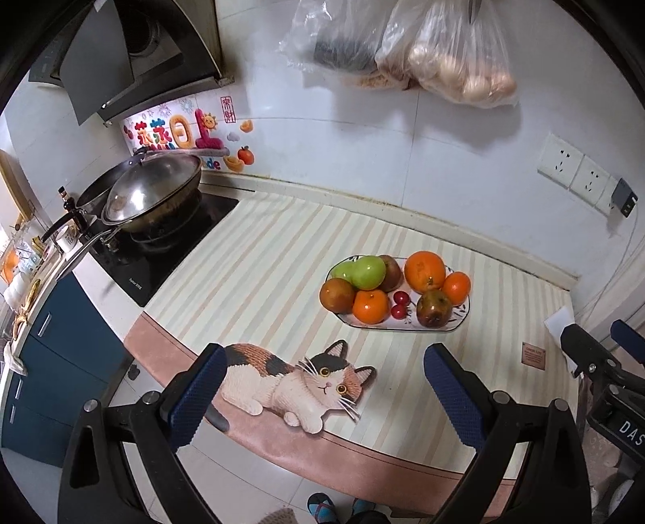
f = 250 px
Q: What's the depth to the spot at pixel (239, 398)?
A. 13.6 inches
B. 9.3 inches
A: A. 13.6 inches
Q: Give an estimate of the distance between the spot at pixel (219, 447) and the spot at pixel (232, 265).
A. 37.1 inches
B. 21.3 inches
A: A. 37.1 inches
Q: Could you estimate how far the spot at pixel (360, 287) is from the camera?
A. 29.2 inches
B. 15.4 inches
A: B. 15.4 inches
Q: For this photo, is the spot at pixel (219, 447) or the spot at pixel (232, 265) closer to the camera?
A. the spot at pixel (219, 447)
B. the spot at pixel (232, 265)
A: B. the spot at pixel (232, 265)
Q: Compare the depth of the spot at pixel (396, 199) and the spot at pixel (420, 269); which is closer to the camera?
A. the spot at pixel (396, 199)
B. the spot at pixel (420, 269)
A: B. the spot at pixel (420, 269)
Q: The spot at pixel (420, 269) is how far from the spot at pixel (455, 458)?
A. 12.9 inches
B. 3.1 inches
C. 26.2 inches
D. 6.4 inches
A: A. 12.9 inches
